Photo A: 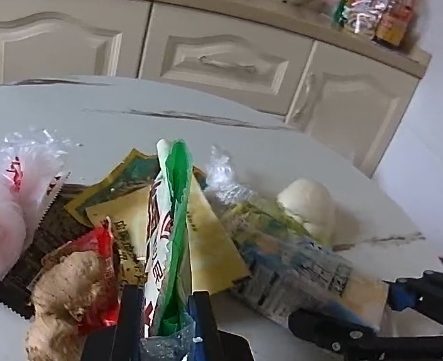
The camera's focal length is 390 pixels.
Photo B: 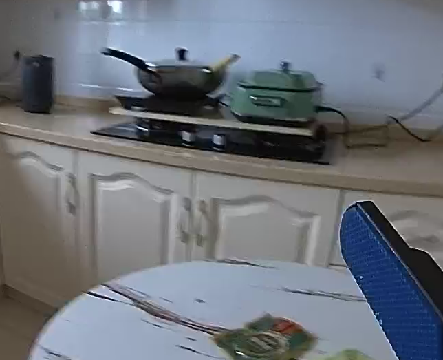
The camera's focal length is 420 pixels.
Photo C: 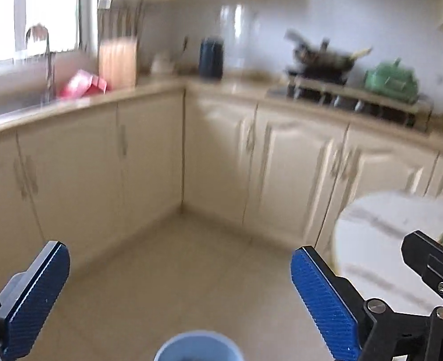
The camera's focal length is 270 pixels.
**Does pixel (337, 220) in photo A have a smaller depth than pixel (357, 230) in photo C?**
yes

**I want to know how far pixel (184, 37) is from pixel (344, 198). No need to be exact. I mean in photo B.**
~0.97 metres

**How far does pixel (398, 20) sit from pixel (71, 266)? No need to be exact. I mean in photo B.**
~1.45 metres

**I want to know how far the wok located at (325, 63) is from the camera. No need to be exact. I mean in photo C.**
~1.14 metres

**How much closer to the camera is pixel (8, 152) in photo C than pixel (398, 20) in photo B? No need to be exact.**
0.62 metres

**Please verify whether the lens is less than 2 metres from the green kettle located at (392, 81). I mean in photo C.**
yes

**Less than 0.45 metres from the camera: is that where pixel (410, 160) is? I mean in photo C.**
no

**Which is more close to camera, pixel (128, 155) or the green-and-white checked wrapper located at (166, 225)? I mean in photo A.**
the green-and-white checked wrapper located at (166, 225)

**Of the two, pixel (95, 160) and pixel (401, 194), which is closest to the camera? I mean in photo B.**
pixel (401, 194)

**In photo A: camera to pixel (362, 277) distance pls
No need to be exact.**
~0.28 metres

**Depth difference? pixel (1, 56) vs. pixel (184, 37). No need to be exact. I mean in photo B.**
~0.28 metres

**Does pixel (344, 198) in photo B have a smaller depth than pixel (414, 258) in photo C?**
no

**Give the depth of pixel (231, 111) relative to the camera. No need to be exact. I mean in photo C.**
~1.32 metres

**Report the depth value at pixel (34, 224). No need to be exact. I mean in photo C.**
~0.91 metres

